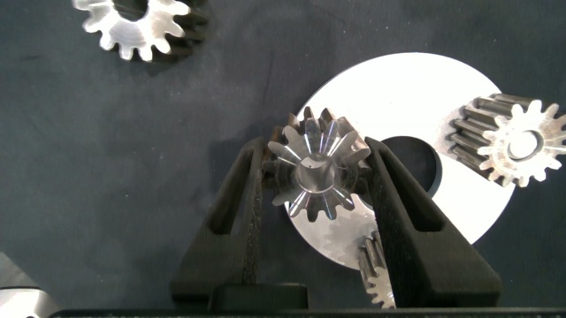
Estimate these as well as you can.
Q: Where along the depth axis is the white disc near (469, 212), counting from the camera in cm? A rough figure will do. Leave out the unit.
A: 17
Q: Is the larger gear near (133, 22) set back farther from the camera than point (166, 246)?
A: no
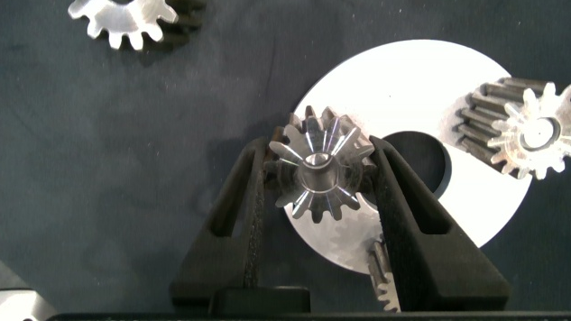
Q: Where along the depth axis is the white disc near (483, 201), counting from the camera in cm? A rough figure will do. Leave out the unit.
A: 16
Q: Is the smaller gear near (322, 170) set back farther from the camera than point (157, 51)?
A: no
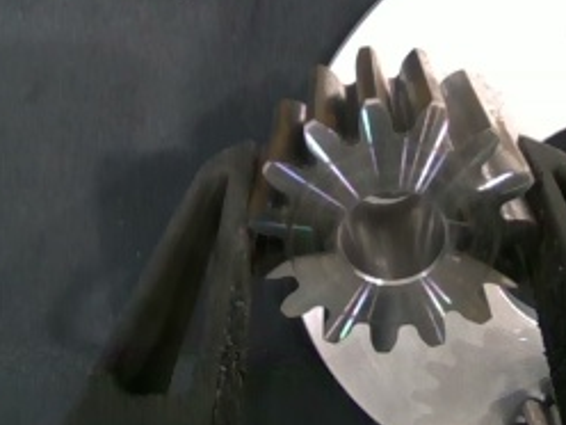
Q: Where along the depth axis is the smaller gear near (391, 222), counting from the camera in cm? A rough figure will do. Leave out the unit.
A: 11
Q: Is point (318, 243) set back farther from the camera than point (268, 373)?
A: no
